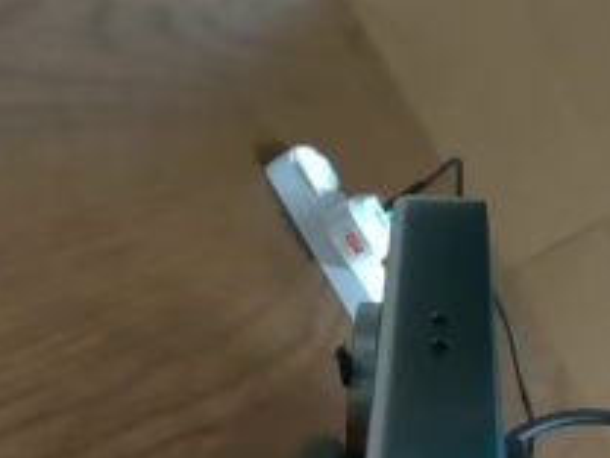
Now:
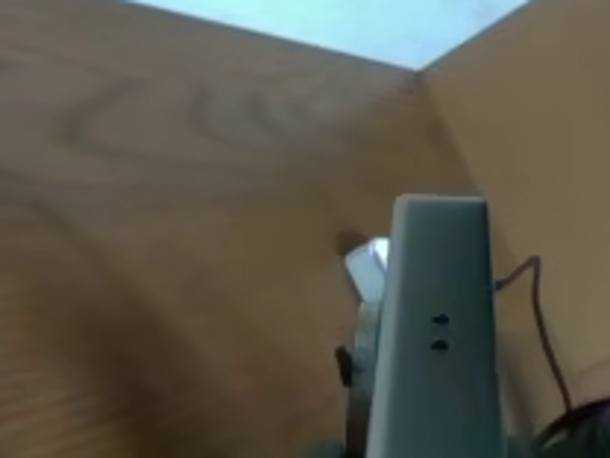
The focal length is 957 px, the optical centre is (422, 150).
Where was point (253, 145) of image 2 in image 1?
[161, 58]
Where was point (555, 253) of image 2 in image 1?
[478, 153]
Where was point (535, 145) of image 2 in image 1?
[456, 45]
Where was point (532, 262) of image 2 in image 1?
[454, 162]
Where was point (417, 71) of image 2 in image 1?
out of view
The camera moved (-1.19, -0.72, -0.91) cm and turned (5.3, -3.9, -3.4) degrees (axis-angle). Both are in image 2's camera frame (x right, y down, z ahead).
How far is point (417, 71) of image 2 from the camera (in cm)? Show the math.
Same point in image 1: out of view, so can't triangulate
Depth: about 119.0 cm
